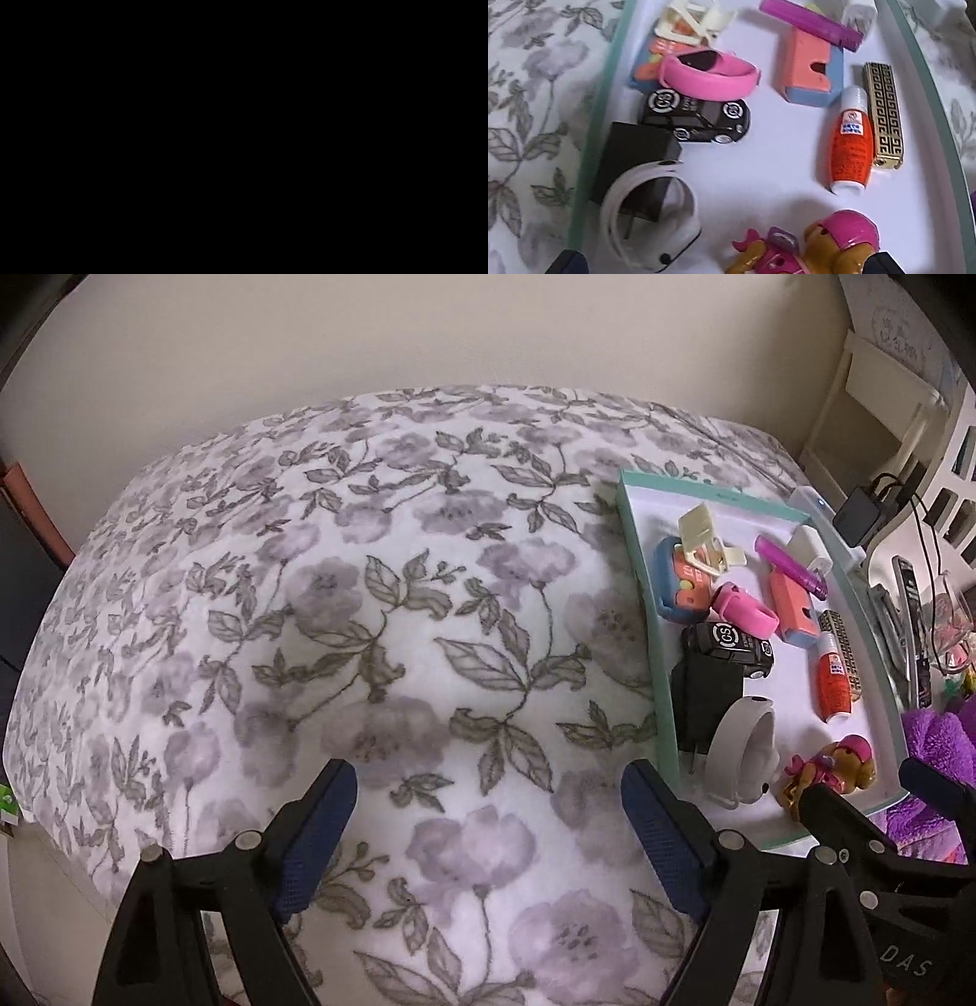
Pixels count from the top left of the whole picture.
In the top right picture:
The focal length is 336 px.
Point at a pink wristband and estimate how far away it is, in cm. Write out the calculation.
Location: (711, 74)
Edges: (661, 69), (758, 81)
Apparent size = √((758 - 661)² + (81 - 69)²) = 98 px
Physical size ≈ 6.0 cm
Depth = focal length × physical size / apparent size = 336 × 6.0 / 98 = 20.6 cm
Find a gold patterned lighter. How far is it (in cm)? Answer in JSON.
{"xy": [884, 111], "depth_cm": 19.8}
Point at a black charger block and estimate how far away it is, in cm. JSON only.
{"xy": [652, 212], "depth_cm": 18.1}
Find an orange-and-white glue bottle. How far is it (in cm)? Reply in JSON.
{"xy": [849, 148], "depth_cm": 18.4}
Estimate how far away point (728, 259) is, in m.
0.18
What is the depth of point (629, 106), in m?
0.23
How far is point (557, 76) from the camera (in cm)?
25.8
